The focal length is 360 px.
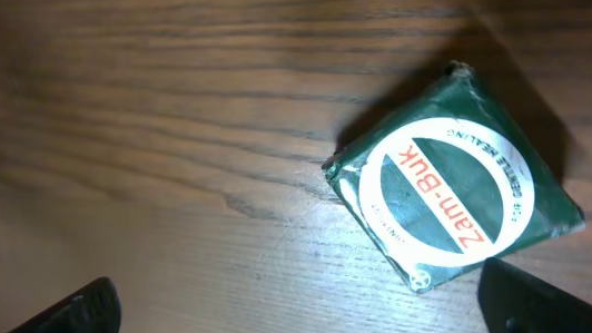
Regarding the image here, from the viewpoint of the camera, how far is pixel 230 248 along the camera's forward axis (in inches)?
7.91

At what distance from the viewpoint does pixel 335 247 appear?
0.178 meters

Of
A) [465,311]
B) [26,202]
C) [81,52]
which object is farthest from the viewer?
[26,202]

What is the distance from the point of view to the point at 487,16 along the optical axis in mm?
127

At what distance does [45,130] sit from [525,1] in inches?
10.04

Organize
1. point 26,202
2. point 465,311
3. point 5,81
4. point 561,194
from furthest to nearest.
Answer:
point 26,202 → point 5,81 → point 465,311 → point 561,194

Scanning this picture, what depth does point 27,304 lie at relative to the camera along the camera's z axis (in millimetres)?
297

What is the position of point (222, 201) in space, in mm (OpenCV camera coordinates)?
(-40, 18, 192)

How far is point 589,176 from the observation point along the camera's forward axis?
133 millimetres

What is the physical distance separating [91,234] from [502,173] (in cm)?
24.1

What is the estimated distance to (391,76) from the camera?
14.4 centimetres

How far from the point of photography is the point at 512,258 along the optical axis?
152mm

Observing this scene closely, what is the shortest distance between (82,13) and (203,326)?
19.5 cm

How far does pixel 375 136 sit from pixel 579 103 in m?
0.071

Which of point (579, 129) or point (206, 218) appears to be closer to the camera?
point (579, 129)

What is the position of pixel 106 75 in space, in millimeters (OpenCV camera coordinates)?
(-101, -49, 190)

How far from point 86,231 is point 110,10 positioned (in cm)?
14.5

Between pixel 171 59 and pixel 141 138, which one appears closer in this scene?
pixel 171 59

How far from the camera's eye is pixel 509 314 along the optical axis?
78 mm

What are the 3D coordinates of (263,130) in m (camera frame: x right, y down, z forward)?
(-0.016, -0.017, 0.170)

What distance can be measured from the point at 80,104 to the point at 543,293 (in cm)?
22.4

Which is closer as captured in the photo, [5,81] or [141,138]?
[141,138]

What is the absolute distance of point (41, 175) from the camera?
23.5 centimetres
